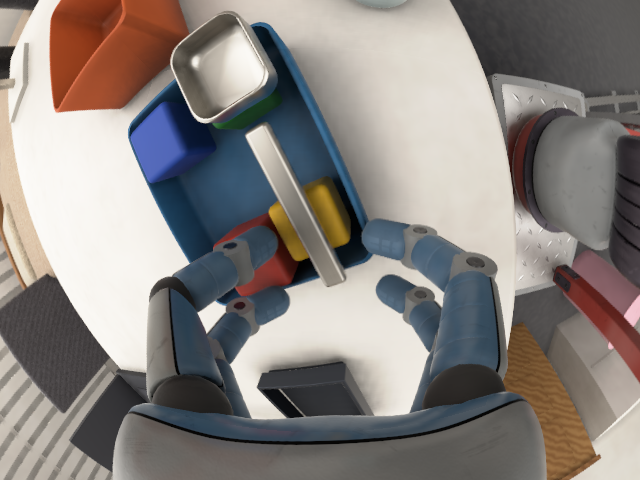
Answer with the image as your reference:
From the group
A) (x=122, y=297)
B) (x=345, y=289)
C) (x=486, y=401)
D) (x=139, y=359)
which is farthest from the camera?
(x=139, y=359)

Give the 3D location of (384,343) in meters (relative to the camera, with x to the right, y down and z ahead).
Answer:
(0.062, 0.099, 0.215)

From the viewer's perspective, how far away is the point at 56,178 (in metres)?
0.193

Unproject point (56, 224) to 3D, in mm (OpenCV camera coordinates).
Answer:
(-419, -25, 225)

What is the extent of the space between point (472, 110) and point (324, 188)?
120 mm

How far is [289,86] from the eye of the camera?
133 mm

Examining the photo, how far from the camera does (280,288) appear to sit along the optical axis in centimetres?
13.5

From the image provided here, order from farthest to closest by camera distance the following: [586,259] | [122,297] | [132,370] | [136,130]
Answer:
[586,259] > [132,370] > [122,297] > [136,130]

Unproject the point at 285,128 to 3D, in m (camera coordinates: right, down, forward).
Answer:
(-0.022, -0.071, 0.144)

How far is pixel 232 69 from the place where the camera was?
97 millimetres

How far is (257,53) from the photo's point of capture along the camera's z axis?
80 millimetres

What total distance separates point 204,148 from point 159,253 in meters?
0.133

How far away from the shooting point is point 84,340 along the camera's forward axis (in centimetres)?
66.6

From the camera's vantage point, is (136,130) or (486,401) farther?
(136,130)

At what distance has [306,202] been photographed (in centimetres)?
11.8

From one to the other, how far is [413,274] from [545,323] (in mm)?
1730

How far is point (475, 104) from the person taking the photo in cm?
12.7

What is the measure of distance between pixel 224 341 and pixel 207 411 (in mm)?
68

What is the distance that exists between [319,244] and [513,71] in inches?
45.94

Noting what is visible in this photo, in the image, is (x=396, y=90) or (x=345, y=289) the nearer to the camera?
(x=396, y=90)

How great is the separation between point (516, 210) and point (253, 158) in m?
0.347

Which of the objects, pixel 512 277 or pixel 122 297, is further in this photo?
pixel 122 297

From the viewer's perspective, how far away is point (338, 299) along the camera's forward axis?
200mm
